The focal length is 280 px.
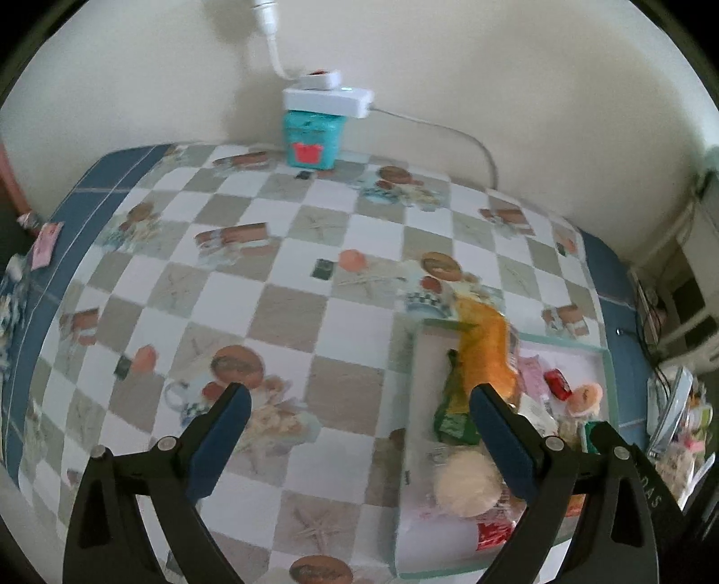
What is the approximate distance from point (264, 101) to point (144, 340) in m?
0.378

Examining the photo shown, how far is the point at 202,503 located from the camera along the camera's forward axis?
0.525 feet

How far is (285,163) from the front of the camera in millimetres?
365

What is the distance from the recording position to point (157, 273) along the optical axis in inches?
9.95

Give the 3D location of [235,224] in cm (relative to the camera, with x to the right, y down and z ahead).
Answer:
(-14.7, -10.1, 29.7)

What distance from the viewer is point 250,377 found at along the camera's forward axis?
0.221 m

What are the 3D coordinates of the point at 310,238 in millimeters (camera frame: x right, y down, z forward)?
(-53, -79, 298)

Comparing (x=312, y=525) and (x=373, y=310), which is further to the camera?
(x=373, y=310)

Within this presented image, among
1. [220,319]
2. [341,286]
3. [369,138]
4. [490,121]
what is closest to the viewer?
[220,319]

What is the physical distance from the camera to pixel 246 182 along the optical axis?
0.335 meters

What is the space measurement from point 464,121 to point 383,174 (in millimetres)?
152

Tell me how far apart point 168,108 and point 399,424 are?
0.615 meters

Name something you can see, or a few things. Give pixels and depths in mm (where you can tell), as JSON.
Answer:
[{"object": "white power strip", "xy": [327, 101], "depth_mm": 271}, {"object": "tray", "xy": [419, 359]}, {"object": "orange pack", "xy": [485, 354], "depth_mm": 187}]

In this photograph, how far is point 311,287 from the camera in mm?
269

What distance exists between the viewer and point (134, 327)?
0.220 metres

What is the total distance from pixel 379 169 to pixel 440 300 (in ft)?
0.758

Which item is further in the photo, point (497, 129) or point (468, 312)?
point (497, 129)

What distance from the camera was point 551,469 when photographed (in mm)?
52
